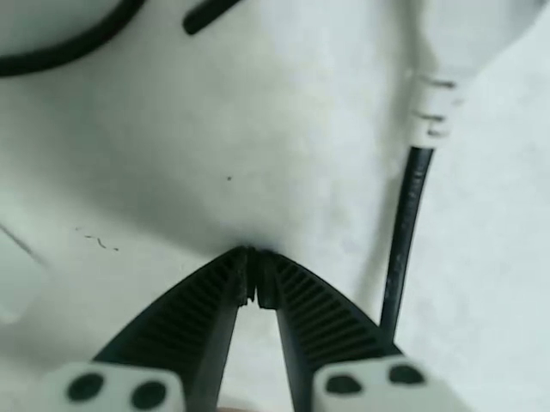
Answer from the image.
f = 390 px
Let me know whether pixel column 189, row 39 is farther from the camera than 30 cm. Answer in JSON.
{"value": false}
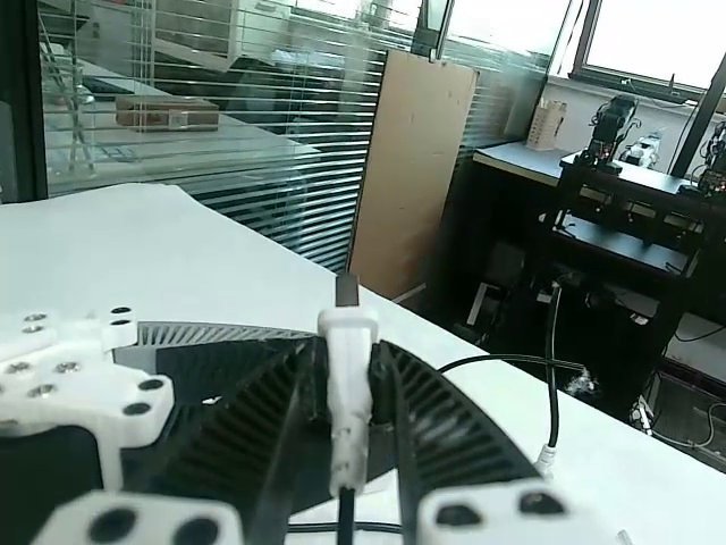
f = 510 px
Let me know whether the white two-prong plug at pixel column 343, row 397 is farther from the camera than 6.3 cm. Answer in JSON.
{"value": true}
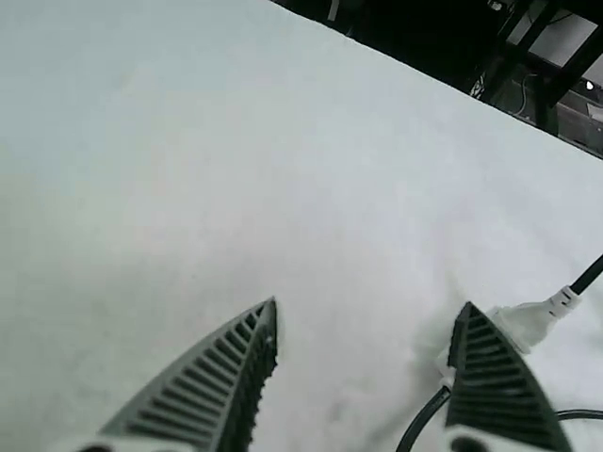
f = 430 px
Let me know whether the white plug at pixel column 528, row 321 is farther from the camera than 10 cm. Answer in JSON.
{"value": true}
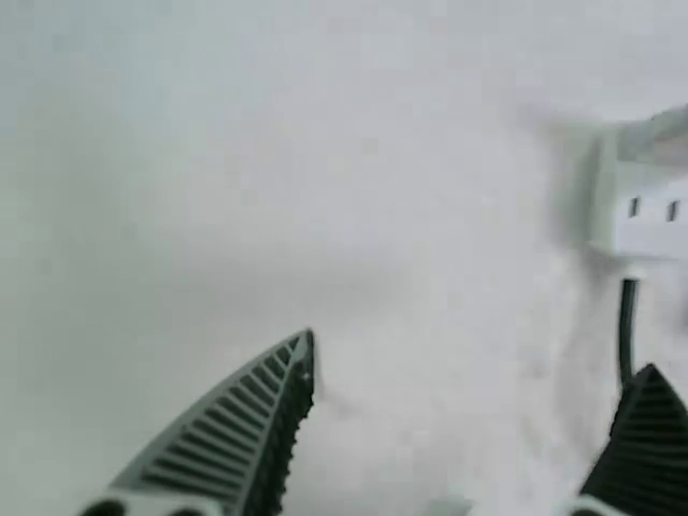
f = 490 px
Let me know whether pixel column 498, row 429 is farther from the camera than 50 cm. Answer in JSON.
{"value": false}
